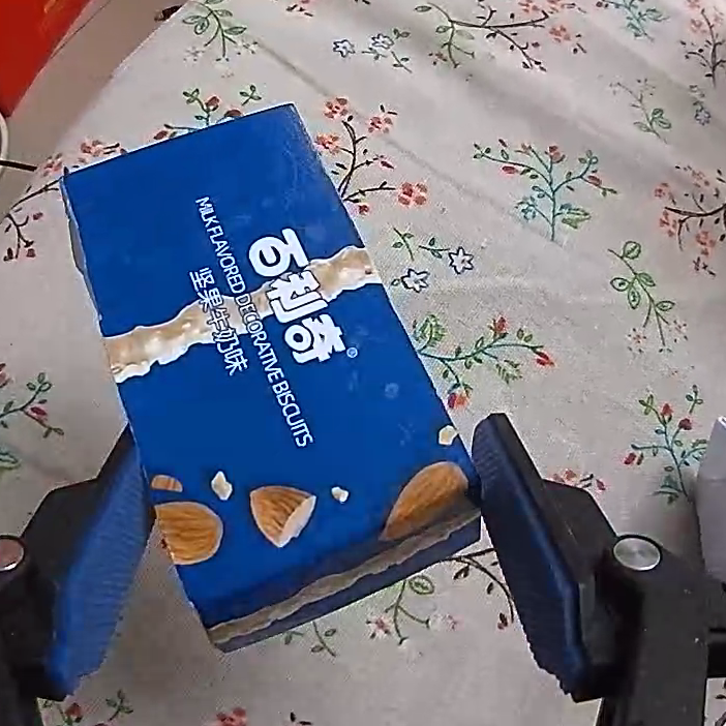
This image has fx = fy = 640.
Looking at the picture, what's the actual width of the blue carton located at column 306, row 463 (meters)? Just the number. 0.053
